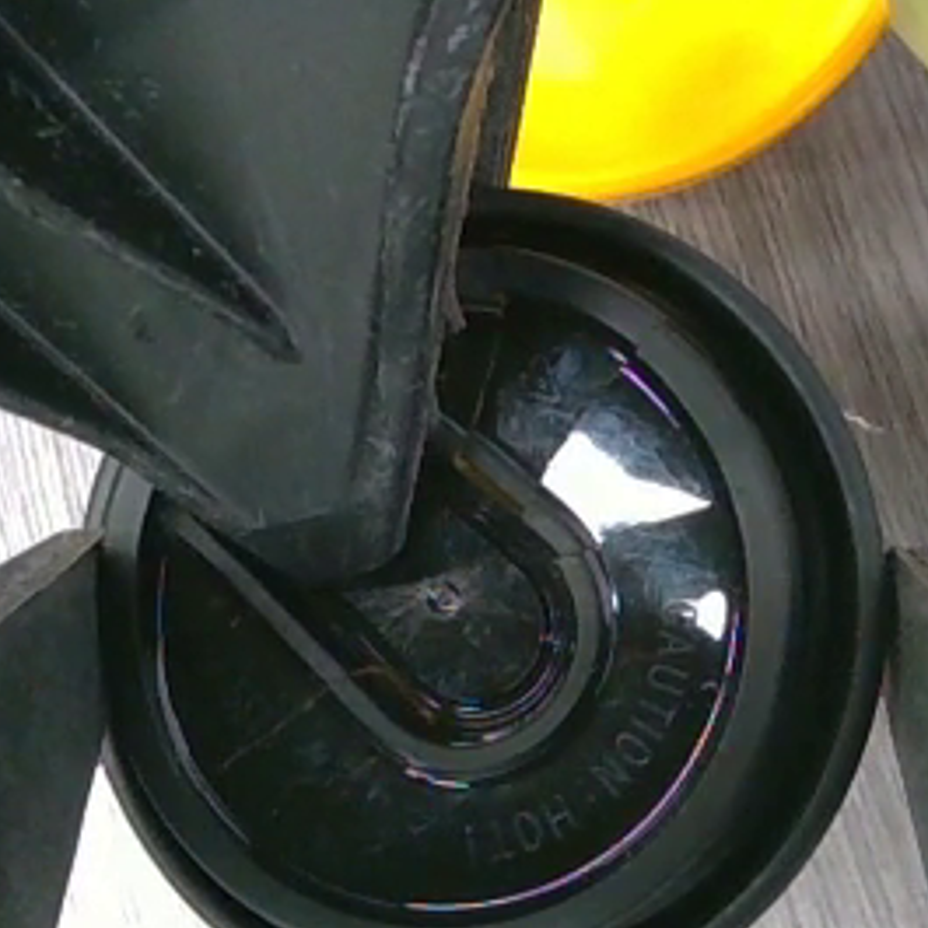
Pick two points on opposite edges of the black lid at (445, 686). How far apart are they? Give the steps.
Real size ≈ 8.1 cm
Endpoints: (176, 875), (834, 416)
Size in pixels = √((834 - 176)² + (875 - 416)²) = 802 px
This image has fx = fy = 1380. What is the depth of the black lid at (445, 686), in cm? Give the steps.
Depth = focal length × real size / size in pixels = 1380 × 8.1 / 802 = 13.9 cm
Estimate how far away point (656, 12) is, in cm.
23.7
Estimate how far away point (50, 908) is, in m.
0.130
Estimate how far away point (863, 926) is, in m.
0.239
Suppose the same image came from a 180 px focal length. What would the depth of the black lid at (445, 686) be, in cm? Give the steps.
Depth = focal length × real size / size in pixels = 180 × 8.1 / 802 = 1.8 cm
